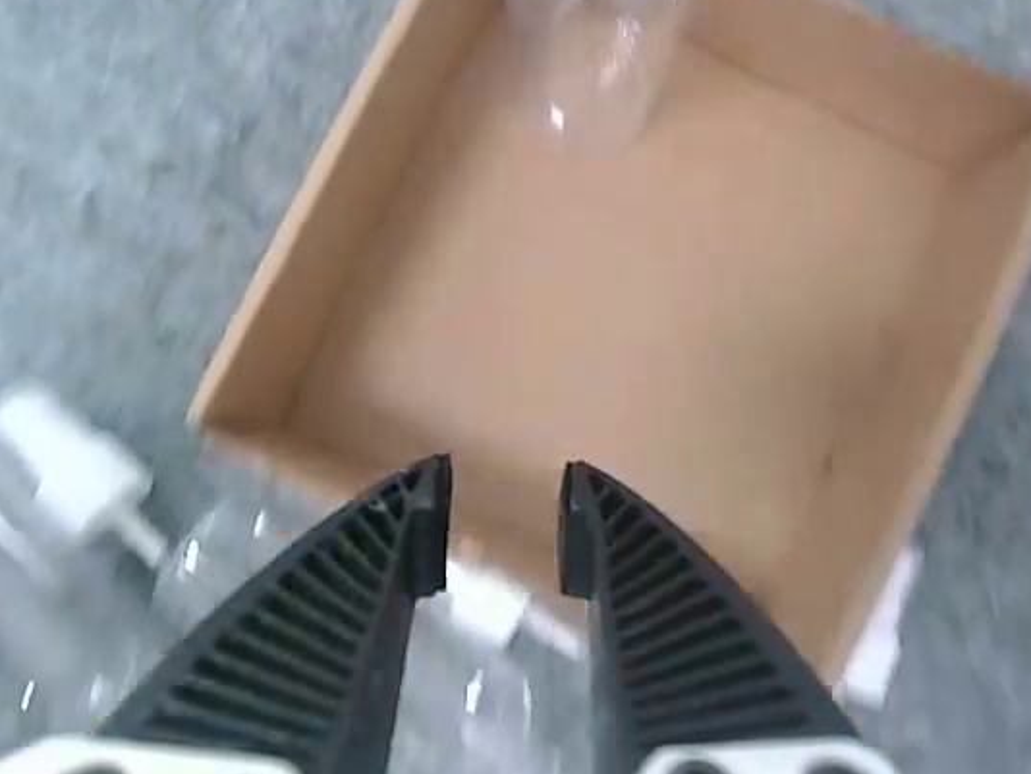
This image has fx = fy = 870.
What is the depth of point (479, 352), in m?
0.25
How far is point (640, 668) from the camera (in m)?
0.09
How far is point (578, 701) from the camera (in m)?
0.24
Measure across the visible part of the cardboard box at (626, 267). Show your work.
Physical span ≈ 16.0 cm
Opposite edges: (331, 131), (960, 422)
Span in the image = √((960 − 331)² + (422 − 131)²) = 693 px
